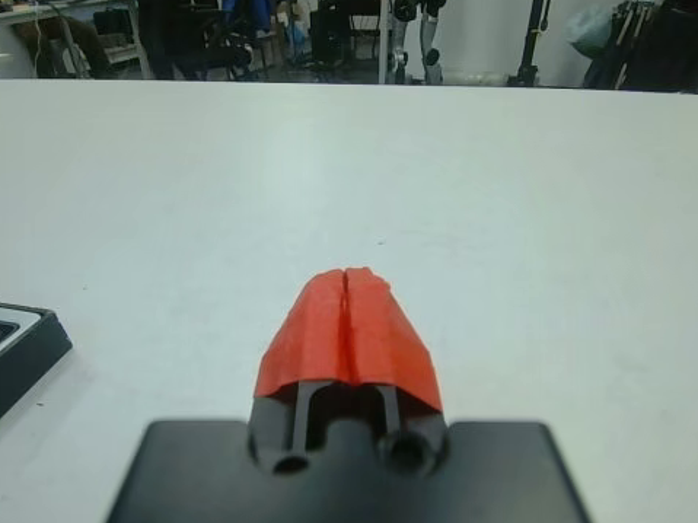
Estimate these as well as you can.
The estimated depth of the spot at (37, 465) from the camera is 14 cm.
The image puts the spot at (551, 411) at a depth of 16 cm.
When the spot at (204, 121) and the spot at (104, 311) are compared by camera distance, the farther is the spot at (204, 121).
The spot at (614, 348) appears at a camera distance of 19 cm.
